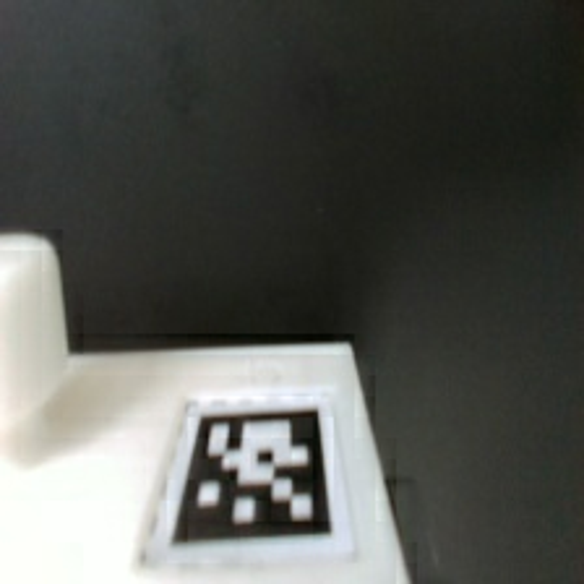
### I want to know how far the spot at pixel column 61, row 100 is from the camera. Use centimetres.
8.9 centimetres

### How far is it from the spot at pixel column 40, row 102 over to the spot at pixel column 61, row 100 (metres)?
0.004 metres

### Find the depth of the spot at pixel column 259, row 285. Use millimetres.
99 millimetres

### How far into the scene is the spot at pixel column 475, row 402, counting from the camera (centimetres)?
10.8 centimetres

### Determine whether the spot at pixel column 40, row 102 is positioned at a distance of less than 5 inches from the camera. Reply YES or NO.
YES

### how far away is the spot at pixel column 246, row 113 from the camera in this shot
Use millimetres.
92 millimetres

